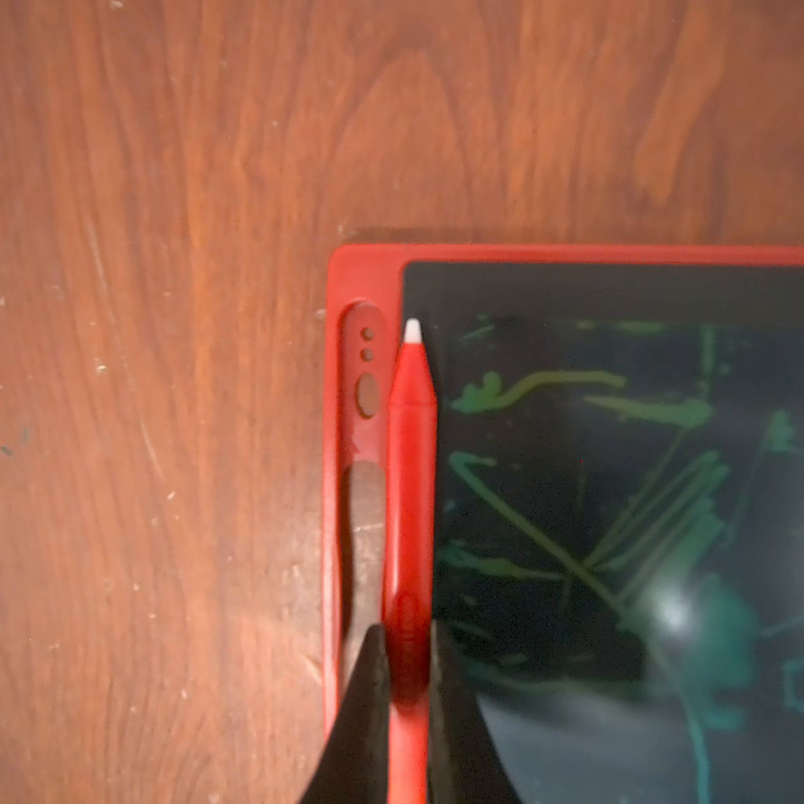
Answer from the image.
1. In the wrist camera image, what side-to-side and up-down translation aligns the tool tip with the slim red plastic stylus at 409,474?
left: 1 mm and up: 37 mm
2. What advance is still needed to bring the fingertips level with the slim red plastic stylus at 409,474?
7 mm
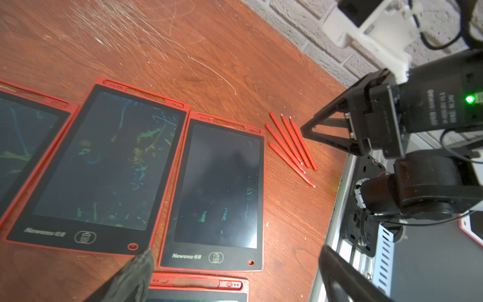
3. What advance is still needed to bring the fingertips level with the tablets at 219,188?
150 mm
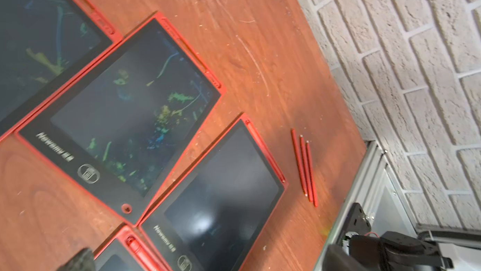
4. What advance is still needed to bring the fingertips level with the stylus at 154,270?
94 mm
